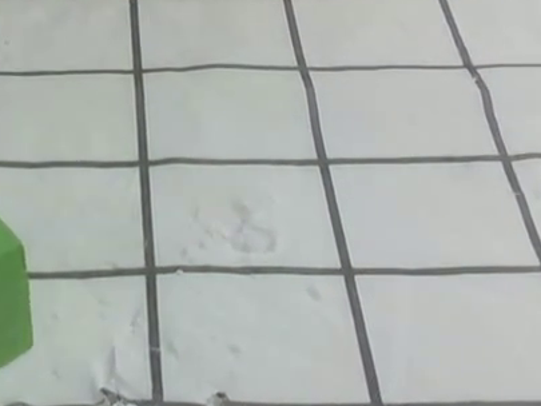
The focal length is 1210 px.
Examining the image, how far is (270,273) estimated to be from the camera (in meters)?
0.29

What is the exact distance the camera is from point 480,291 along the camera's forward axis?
297mm

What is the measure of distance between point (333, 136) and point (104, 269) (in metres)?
0.08

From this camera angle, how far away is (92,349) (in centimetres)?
27.1

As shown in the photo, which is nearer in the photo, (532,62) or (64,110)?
(64,110)

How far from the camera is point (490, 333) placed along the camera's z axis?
28.8 centimetres

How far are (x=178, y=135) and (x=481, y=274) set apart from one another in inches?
3.45

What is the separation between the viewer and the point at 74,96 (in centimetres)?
33.8

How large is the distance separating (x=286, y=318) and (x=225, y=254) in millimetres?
25

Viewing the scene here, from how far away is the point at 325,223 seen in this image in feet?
1.01

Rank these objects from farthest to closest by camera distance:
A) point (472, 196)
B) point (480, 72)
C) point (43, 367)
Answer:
1. point (480, 72)
2. point (472, 196)
3. point (43, 367)

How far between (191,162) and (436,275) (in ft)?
0.23

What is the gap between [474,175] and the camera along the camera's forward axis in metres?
0.33

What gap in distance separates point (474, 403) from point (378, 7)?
0.15 meters

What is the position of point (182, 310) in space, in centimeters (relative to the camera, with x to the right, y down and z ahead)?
(-2.0, 2.5, 28.3)

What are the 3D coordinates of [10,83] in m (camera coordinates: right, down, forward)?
(-0.074, -0.034, 0.339)

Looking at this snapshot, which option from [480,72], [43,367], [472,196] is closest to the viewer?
[43,367]

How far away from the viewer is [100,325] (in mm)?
277

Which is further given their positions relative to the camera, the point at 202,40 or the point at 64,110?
the point at 202,40

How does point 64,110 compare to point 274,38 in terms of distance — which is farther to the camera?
point 274,38

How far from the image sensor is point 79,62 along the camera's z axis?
350 mm

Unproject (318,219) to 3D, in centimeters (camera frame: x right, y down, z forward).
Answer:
(1.2, 0.4, 31.0)

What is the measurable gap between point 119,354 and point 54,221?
46 millimetres
